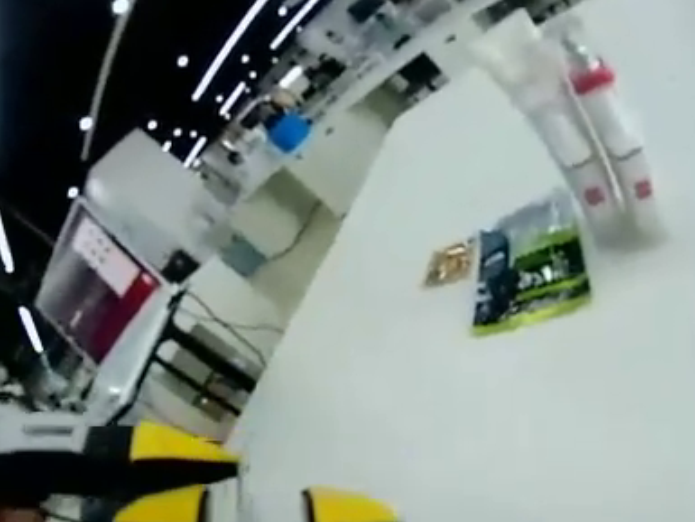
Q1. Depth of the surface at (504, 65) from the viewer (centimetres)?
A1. Approximately 24 cm.

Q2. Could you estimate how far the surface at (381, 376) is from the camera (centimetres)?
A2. Approximately 37 cm.

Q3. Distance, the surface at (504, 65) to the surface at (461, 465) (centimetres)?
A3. Approximately 28 cm.

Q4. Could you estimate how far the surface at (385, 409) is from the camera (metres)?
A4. Approximately 0.33 m.

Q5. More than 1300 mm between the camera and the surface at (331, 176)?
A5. Yes.

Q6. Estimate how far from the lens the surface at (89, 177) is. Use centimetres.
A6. Approximately 391 cm.

